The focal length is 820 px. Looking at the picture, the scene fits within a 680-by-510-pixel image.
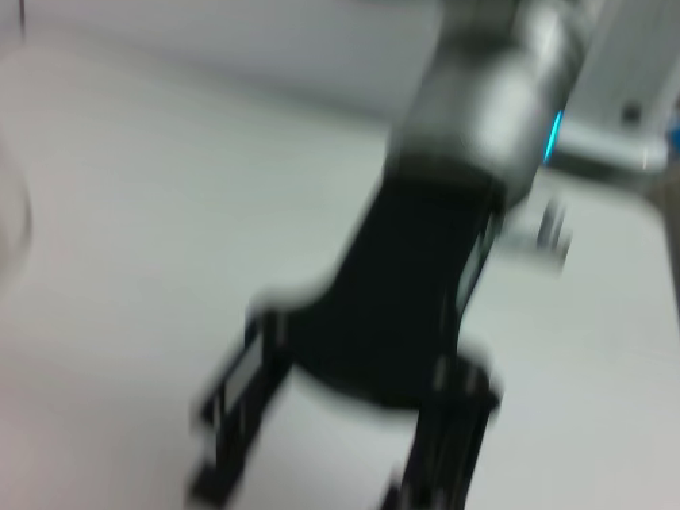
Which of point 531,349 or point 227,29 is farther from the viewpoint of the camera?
point 227,29

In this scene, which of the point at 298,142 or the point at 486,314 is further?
the point at 298,142

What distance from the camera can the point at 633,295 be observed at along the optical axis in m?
0.598

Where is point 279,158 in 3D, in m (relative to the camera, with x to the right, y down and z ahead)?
(-0.047, -0.074, 0.630)

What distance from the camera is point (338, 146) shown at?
2.165 feet

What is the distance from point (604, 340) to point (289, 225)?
22.6 centimetres

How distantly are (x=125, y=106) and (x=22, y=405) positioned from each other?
0.292 meters

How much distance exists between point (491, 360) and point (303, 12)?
351 mm

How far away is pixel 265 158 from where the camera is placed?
0.626 metres

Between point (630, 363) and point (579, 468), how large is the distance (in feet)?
0.347

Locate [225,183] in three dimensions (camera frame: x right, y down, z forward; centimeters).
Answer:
(-8.3, -5.2, 59.4)

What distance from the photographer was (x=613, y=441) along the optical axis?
0.491 m

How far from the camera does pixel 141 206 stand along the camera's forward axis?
55.6 cm

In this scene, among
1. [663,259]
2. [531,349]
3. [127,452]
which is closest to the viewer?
[127,452]

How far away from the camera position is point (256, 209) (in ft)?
1.900

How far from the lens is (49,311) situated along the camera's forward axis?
1.539 feet

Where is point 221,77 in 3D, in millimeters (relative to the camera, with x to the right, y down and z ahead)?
(-102, -152, 703)

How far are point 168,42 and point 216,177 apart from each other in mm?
195

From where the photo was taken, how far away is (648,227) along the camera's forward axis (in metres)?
0.666

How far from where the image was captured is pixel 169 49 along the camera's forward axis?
725 mm

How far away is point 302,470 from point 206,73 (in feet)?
1.291

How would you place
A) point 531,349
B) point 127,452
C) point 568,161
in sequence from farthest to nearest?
point 568,161 → point 531,349 → point 127,452
